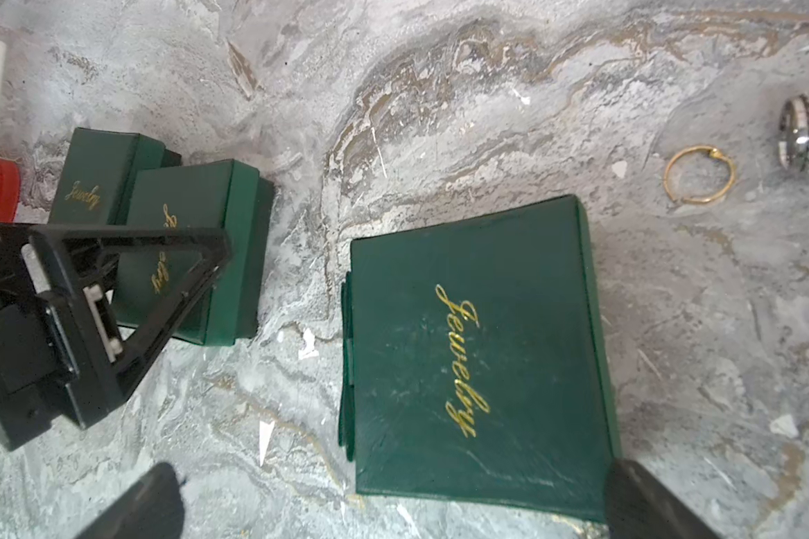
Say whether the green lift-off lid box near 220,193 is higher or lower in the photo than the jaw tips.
Higher.
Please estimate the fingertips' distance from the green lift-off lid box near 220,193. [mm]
172mm.
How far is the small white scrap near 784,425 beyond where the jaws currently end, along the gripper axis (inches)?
1.4in.
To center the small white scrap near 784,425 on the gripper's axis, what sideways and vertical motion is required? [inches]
Right by 4.4in, down by 0.9in.
